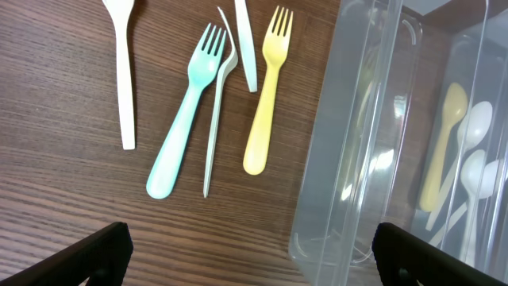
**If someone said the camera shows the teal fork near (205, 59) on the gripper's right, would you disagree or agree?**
disagree

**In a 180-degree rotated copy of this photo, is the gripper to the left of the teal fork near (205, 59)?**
yes

